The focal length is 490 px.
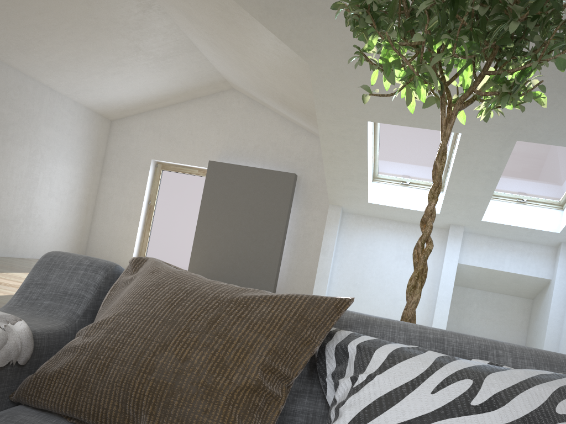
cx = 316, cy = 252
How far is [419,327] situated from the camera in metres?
1.08

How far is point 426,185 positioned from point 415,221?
60 centimetres

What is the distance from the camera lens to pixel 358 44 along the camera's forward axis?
4637 millimetres

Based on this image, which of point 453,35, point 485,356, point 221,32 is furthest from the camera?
point 221,32

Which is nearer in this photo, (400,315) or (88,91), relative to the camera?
(400,315)

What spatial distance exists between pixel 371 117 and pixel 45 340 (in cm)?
497

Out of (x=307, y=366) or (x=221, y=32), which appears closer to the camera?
(x=307, y=366)

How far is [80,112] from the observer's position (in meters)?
8.63

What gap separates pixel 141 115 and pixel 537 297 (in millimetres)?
7787

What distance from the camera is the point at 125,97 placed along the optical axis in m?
8.66

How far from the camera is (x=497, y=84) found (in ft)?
4.69

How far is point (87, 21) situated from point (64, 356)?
268 inches

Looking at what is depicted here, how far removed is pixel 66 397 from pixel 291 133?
27.3 feet

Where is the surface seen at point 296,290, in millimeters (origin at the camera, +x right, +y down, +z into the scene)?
(-361, 663, 8670)

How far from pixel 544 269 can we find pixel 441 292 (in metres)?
1.53

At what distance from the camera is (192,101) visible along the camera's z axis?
9214mm

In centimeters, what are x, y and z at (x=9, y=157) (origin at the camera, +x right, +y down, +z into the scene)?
(-459, -142, 731)

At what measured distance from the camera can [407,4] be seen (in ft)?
5.21

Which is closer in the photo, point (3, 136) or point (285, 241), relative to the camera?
point (3, 136)

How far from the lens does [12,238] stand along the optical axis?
25.1ft

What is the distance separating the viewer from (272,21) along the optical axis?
4628mm

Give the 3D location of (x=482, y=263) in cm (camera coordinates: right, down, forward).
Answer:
(248, 16, 733)

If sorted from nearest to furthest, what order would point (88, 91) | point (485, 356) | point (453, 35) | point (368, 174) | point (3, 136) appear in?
point (485, 356) → point (453, 35) → point (368, 174) → point (3, 136) → point (88, 91)
